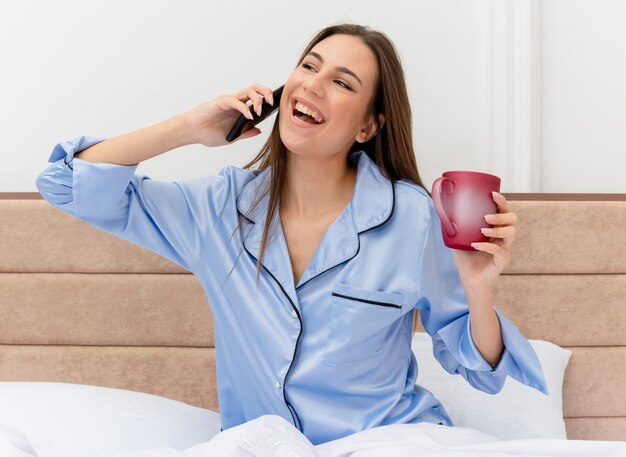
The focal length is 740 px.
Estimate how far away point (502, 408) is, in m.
1.732
